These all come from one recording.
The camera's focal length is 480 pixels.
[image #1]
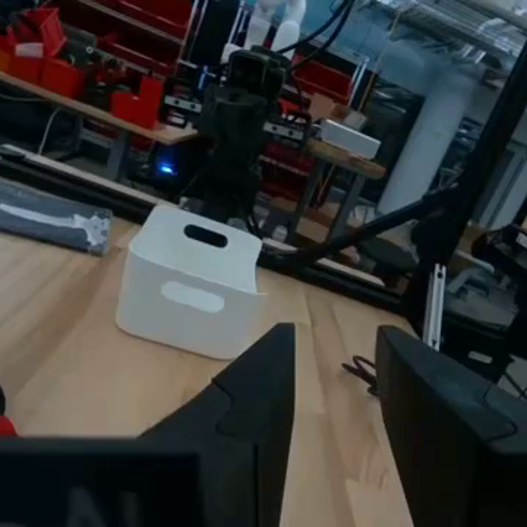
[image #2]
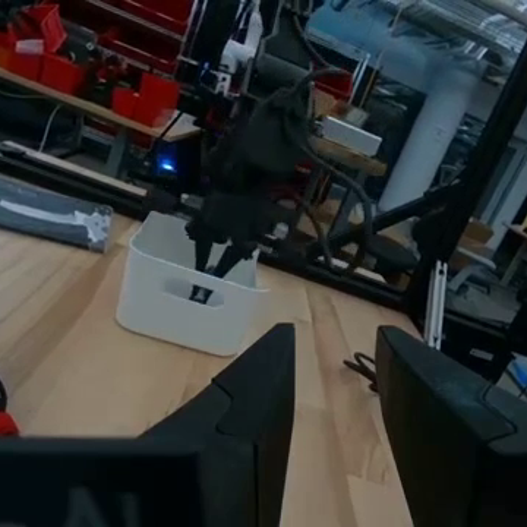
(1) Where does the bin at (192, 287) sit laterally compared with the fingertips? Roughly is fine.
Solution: left: 4 inches
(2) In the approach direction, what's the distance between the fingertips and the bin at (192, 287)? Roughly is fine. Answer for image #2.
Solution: about 13 inches
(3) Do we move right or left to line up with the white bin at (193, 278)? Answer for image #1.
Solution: left
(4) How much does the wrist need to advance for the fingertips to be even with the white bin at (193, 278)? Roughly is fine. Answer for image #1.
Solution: about 12 inches
